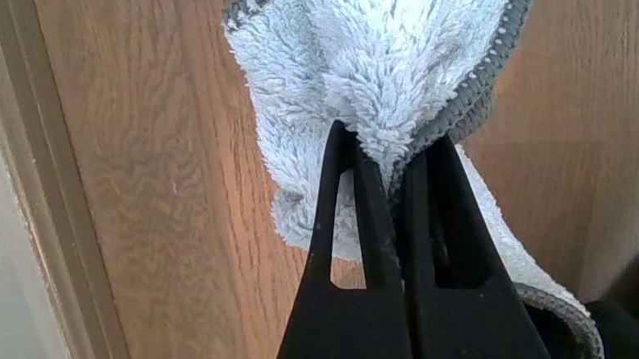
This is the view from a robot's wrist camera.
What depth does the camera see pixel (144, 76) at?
Its depth is about 47.9 cm.
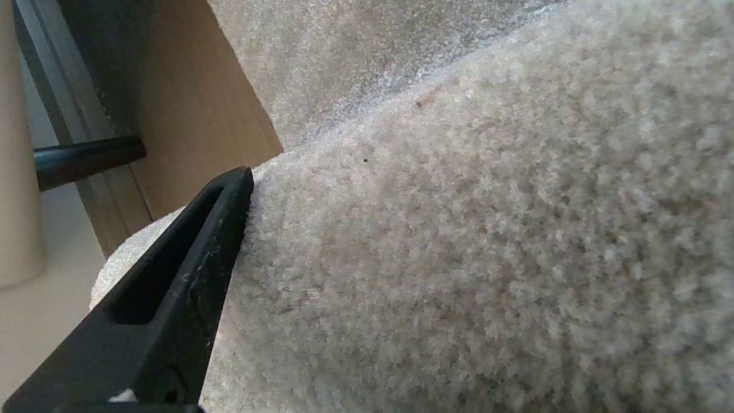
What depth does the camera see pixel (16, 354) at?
Its depth is about 49.8 cm.
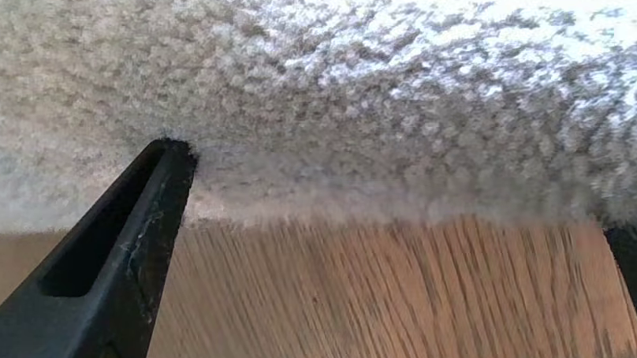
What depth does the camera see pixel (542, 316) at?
Its depth is about 18.2 cm.
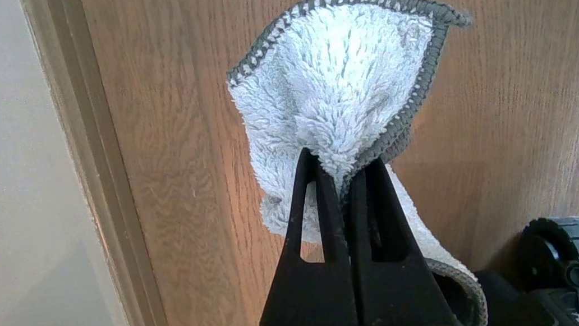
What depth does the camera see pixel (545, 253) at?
Its depth is about 45.9 cm.
